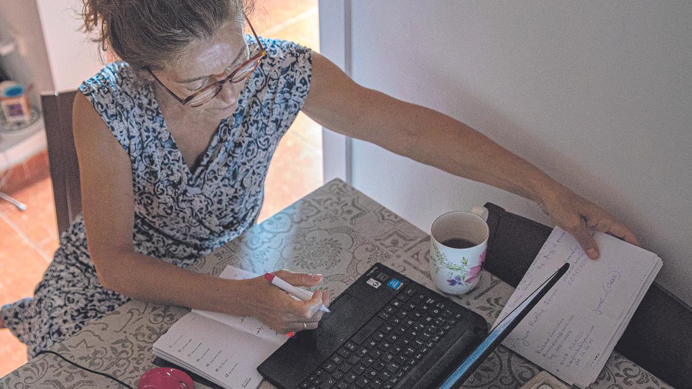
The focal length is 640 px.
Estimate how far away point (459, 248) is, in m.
1.06
